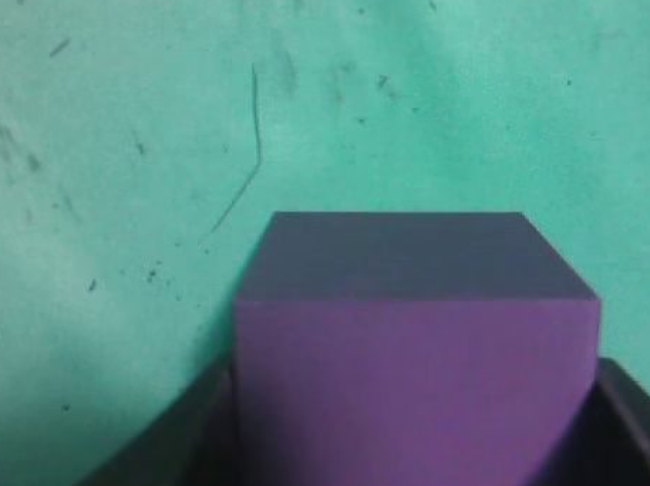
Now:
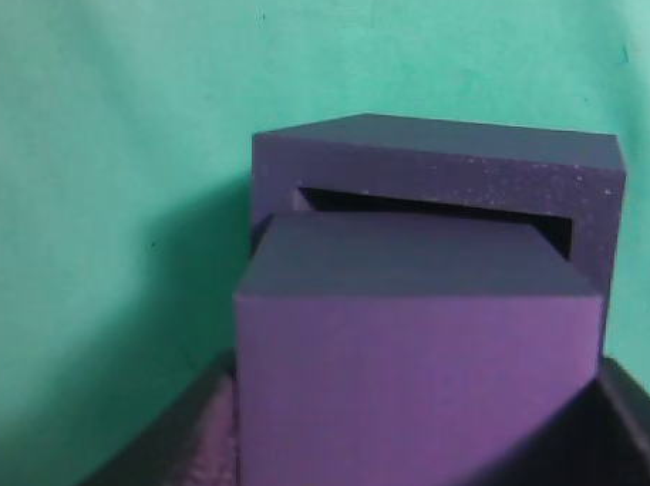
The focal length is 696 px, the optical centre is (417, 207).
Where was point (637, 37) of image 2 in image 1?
out of view
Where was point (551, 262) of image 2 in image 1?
moved
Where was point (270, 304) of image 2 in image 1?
moved
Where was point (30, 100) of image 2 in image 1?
out of view
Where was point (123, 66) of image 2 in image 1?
out of view
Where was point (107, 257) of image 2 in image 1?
out of view
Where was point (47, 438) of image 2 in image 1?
out of view
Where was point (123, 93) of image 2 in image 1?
out of view
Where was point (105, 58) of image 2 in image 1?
out of view
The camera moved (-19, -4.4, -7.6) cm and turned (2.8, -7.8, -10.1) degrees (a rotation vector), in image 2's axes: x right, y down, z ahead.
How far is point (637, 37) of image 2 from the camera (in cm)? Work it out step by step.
Match in image 1: out of view, so can't triangulate
Depth ≈ 22.1 cm
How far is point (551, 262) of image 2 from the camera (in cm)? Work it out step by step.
Match in image 1: it moved, so can't triangulate
Depth ≈ 12.0 cm
